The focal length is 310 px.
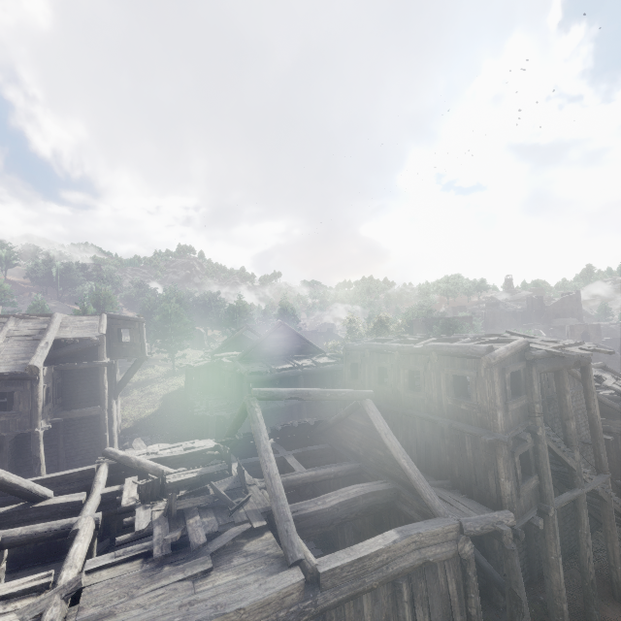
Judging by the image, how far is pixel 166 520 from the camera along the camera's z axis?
8.53 metres

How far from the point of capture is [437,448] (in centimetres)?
1262

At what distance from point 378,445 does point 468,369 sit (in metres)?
4.40

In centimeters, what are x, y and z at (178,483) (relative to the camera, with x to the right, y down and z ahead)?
(-432, 565, 1012)

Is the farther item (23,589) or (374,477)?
(374,477)

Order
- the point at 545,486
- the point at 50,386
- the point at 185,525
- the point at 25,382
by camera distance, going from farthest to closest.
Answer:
the point at 50,386, the point at 25,382, the point at 545,486, the point at 185,525

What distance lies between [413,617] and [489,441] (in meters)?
5.40

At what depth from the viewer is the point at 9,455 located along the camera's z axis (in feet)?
57.1

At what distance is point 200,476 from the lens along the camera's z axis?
36.3 ft

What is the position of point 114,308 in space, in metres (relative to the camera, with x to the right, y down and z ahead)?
(-24.96, -0.31, 39.44)

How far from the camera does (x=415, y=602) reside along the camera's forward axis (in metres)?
7.72

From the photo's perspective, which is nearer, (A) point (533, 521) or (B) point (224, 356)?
(A) point (533, 521)

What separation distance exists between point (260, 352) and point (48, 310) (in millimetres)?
34137

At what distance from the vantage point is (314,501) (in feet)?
31.9

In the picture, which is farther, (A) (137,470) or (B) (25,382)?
(B) (25,382)

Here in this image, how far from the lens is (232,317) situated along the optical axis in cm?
5212

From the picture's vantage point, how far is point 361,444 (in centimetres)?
1275

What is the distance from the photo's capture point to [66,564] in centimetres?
714

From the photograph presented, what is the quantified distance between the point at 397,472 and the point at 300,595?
17.5 ft

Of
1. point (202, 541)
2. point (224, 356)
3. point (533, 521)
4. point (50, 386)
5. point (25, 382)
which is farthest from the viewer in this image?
point (224, 356)

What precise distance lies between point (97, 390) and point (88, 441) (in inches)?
127

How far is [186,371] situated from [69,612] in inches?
993

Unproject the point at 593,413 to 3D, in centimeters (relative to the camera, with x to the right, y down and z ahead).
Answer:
(1235, 451, 1355)
